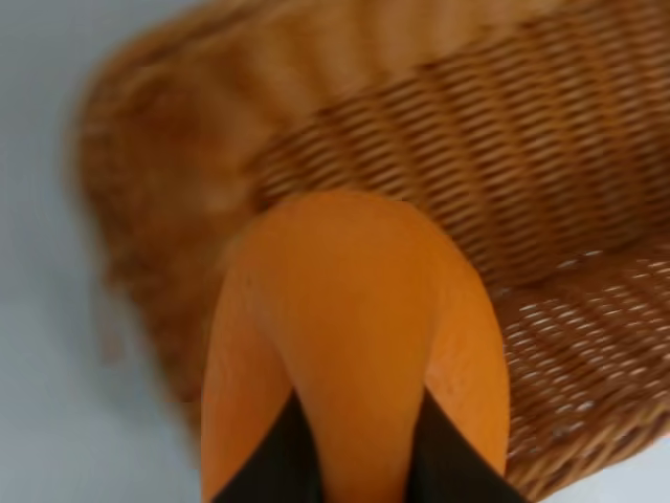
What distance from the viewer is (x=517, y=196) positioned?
0.959 ft

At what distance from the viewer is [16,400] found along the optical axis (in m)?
0.289

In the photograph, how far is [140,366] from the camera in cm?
29.2

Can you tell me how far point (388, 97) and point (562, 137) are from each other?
0.268 feet

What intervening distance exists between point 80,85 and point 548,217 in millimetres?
214

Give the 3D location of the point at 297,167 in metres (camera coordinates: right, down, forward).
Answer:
(-0.019, -0.039, 0.278)

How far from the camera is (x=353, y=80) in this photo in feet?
0.885

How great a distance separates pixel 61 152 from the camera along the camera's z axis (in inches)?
10.80

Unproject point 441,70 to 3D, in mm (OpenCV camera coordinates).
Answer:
(44, -81, 278)

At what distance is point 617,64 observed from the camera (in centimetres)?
28.6

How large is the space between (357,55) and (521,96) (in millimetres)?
78

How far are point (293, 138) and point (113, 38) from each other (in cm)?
8.5

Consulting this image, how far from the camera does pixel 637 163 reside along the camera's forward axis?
29.5 cm

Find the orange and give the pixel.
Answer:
(356, 335)

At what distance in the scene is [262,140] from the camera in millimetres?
271
